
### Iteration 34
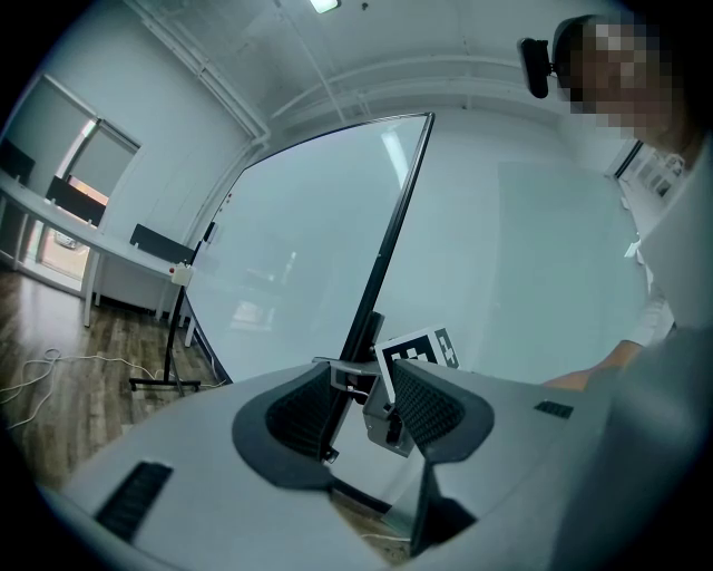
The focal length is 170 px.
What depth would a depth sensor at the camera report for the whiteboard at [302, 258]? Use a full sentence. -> From the lens, the whiteboard at [302, 258] is about 34.3 cm away.

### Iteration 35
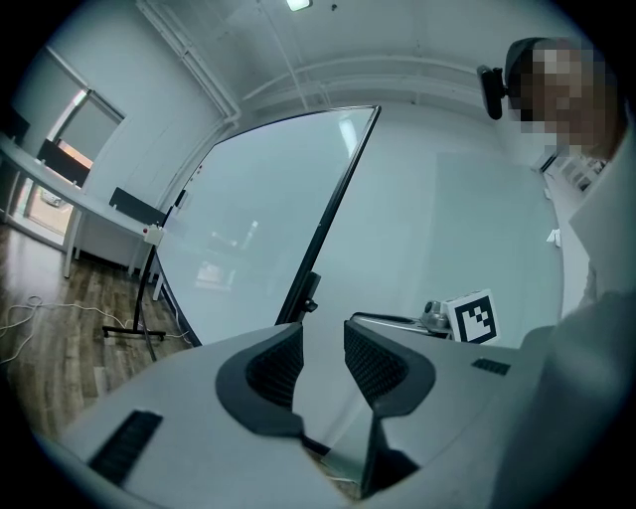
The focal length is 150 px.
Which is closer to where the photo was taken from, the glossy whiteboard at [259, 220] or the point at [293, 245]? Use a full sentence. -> Of the glossy whiteboard at [259, 220] and the point at [293, 245], nearest the camera position is the point at [293, 245].
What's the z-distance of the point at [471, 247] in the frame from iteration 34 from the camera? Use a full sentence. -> Relative to the camera, the point at [471, 247] in the frame from iteration 34 sits at a depth of 70.2 cm.
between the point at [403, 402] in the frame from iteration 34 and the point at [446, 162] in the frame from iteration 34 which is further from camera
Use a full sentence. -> In terms of distance to the camera, between the point at [403, 402] in the frame from iteration 34 and the point at [446, 162] in the frame from iteration 34 the larger belongs to the point at [446, 162] in the frame from iteration 34.
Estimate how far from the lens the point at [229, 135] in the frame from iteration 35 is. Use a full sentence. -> The point at [229, 135] in the frame from iteration 35 has a depth from the camera of 184.4 cm.
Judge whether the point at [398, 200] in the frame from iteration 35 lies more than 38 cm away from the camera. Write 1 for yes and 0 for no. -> 1
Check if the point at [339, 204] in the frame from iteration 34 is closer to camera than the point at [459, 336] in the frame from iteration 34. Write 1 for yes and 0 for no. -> 1
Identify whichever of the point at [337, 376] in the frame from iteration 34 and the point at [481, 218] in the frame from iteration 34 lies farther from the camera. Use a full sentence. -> Between the point at [337, 376] in the frame from iteration 34 and the point at [481, 218] in the frame from iteration 34, the one lying at greater depth is the point at [481, 218] in the frame from iteration 34.
